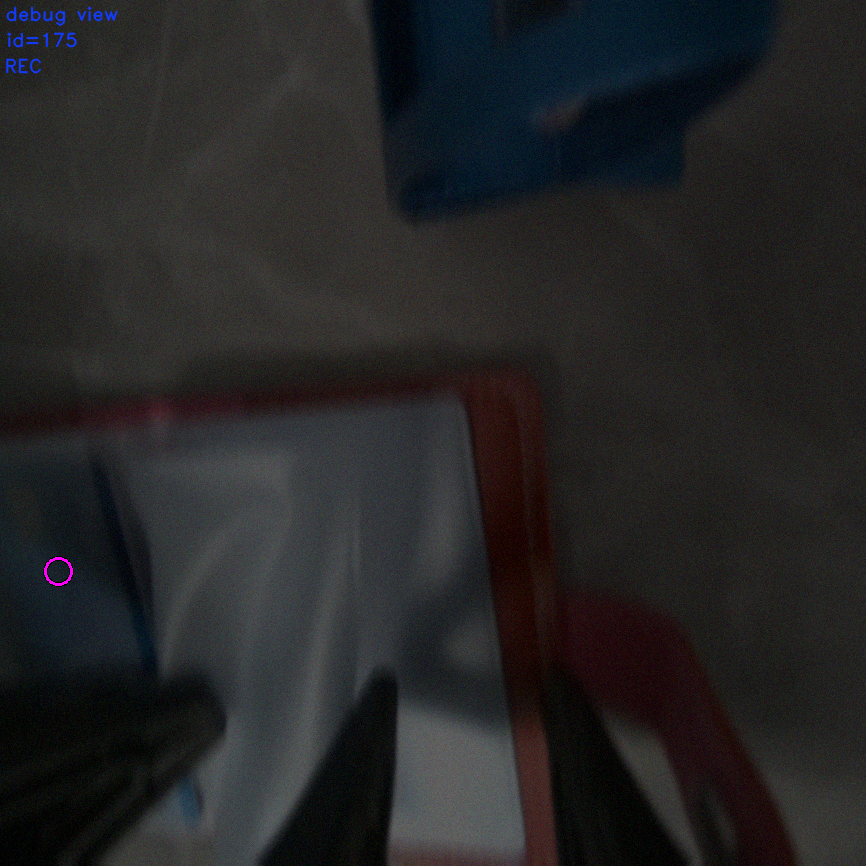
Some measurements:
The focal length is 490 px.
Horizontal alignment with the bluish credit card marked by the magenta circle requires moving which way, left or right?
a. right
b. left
b
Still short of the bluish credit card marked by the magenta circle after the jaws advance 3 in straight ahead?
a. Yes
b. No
b
